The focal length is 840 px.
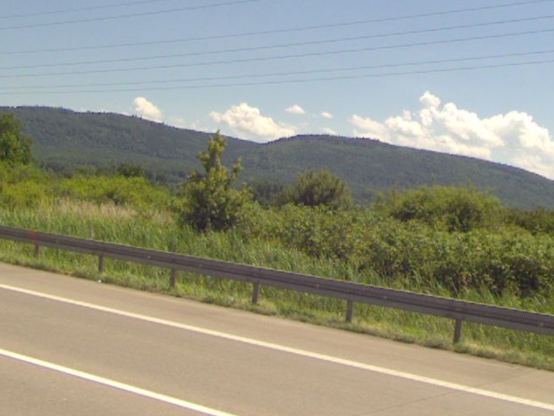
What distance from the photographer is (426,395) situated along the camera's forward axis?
8695 millimetres

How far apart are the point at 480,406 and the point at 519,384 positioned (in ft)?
6.92

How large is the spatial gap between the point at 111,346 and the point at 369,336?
541 centimetres

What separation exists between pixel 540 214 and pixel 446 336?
137 feet

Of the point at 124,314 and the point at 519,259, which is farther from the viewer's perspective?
the point at 519,259

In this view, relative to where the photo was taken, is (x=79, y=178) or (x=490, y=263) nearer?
(x=490, y=263)

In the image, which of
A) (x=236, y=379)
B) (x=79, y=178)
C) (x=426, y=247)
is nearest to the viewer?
(x=236, y=379)

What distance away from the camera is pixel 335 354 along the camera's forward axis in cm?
1091

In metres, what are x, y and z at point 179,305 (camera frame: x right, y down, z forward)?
(-1.68, 1.62, 14.61)

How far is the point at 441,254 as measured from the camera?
22659mm

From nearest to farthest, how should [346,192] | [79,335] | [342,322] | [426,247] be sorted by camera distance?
1. [79,335]
2. [342,322]
3. [426,247]
4. [346,192]

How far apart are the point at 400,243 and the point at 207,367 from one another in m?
15.2

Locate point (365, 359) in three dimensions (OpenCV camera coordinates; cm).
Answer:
(116, 189, 1090)

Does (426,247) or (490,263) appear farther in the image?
(426,247)

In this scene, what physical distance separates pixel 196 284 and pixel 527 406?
988 cm

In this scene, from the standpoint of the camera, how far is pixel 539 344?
50.5 ft

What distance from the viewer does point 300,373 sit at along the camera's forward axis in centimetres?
909

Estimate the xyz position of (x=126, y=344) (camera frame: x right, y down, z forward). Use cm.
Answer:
(-167, 147, 943)

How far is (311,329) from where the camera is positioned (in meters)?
13.6

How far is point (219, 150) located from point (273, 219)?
3.20 meters

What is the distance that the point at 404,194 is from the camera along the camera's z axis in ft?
110

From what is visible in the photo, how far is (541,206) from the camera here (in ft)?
179

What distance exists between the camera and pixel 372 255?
2318cm
